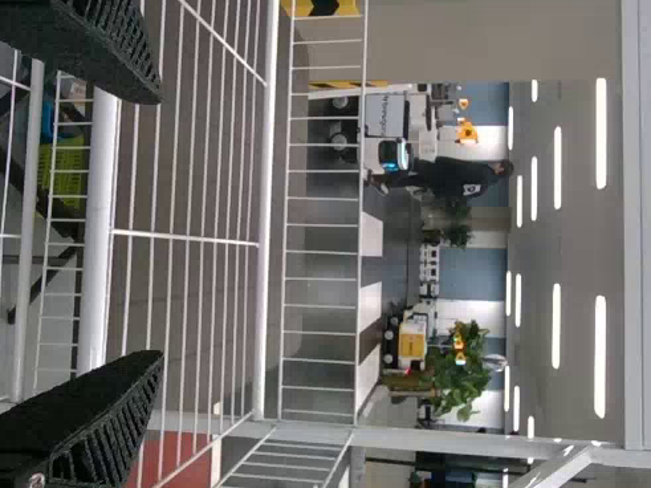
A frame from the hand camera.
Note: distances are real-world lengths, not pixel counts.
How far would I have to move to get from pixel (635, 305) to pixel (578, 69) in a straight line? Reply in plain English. The 3D distance between pixel (635, 305) and pixel (578, 69) comes to 1.88 m.
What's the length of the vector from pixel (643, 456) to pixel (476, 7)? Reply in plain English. The vector from pixel (643, 456) to pixel (476, 7) has a length of 1.44 m.
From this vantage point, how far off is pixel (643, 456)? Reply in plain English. The camera's distance to pixel (643, 456) comes out to 0.44 m.
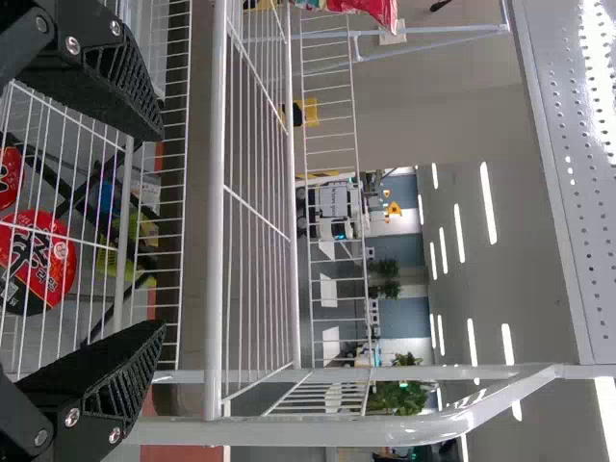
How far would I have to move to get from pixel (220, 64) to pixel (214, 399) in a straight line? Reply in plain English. The 3D distance between pixel (220, 64) and pixel (214, 399) comes to 0.26 m.
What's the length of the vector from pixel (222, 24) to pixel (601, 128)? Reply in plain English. The vector from pixel (222, 24) to pixel (601, 128) has a length of 0.49 m.
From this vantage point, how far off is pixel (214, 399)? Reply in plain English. The camera's distance to pixel (214, 399) comes out to 0.26 m.
